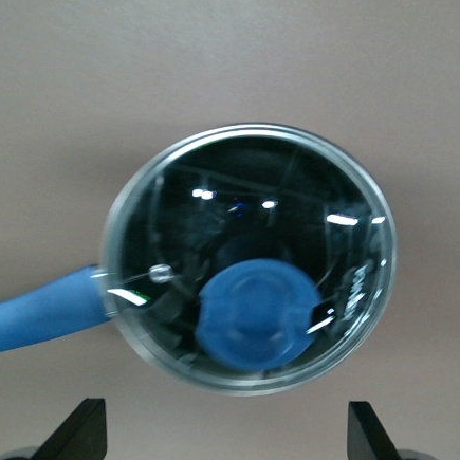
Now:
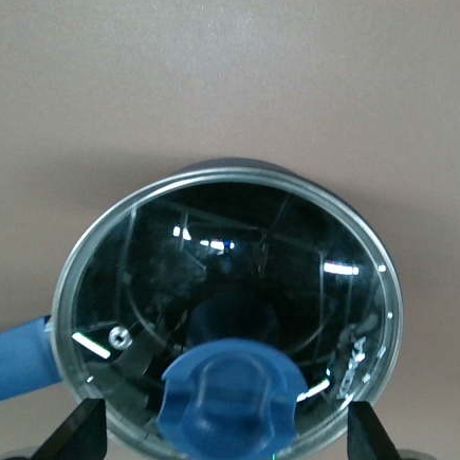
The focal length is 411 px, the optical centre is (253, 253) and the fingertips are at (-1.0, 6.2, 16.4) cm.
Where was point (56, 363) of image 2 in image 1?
[104, 305]
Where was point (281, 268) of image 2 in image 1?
[290, 221]
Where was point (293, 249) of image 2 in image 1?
[300, 202]
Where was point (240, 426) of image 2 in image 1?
[265, 336]
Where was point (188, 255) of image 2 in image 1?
[208, 212]
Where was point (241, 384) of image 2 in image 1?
[264, 301]
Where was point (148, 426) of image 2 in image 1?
[182, 360]
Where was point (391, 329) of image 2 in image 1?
[386, 273]
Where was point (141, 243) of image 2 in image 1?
[167, 204]
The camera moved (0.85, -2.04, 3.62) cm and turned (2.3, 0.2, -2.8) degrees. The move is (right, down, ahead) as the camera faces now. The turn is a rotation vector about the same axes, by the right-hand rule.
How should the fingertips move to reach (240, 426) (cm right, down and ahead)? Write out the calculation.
In image 1: (265, 336)
Lens distortion: small
With the camera's turn undone = (265, 336) rotated by (-2.3, -0.2, 2.8) degrees = (259, 354)
Shift in y = 354 - 426 = -72 px
Pixels from centre = 354 - 253 = 101 px
Depth = (focal length × move down - pixels from centre × move ahead) / shift = (411 × (-2.04) - 101 × 3.62) / (-72) = (-838.44 - 365.62) / (-72) = -1204.06 / (-72) = 16.7 cm
Right of the camera = (x - centre x) × depth / focal length = (240 - 253) × 16.7 / 411 = -0.5 cm
Down from the camera = (y - centre y) × depth / focal length = (426 - 253) × 16.7 / 411 = 7.0 cm
Offset = (right, down, depth) - fingertips = (-0.5, 7.0, 16.7) - (-1.0, 6.2, 16.4) = (0.5, 0.8, 0.3) cm
Is that point where the fingertips would close? yes
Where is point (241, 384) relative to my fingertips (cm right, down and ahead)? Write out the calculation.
In image 1: (264, 301)
Lens distortion: small
With the camera's turn undone = (264, 301) rotated by (-2.3, -0.2, 2.8) degrees = (260, 318)
Shift in y = 318 - 384 = -66 px
Pixels from centre = 318 - 253 = 65 px
Depth = (focal length × move down - pixels from centre × move ahead) / shift = (411 × (-2.04) - 65 × 3.62) / (-66) = (-838.44 - 235.3) / (-66) = -1073.74 / (-66) = 16.3 cm
Right of the camera = (x - centre x) × depth / focal length = (241 - 253) × 16.3 / 411 = -0.5 cm
Down from the camera = (y - centre y) × depth / focal length = (384 - 253) × 16.3 / 411 = 5.2 cm
Offset = (right, down, depth) - fingertips = (-0.5, 5.2, 16.3) - (-1.0, 6.2, 16.4) = (0.5, -1.0, -0.1) cm
Is that point where the fingertips would close? maybe
